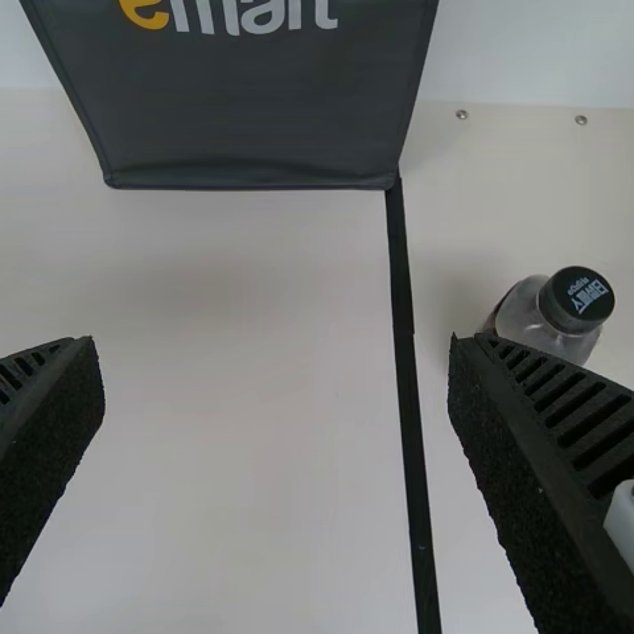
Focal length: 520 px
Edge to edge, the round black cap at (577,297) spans 42 millimeters.
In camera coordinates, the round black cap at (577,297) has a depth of 307 millimeters.
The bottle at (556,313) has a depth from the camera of 308 millimeters.
